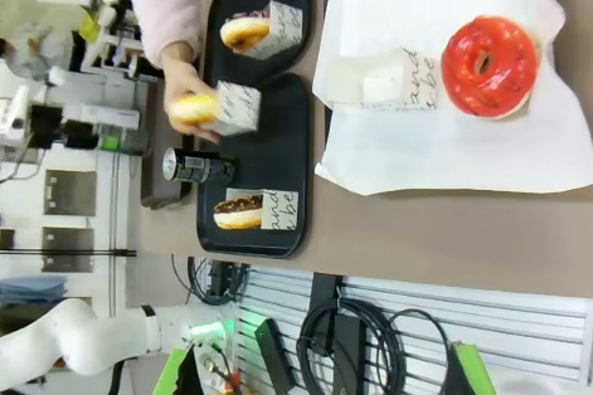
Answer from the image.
Question: After turning this image 90 degrees to the left, is the red donut in the bottom or top half?
Answer: top

Question: To centre the red donut in a zoomed-in view, which direction should the image itself be dragged, right or left?
Answer: left

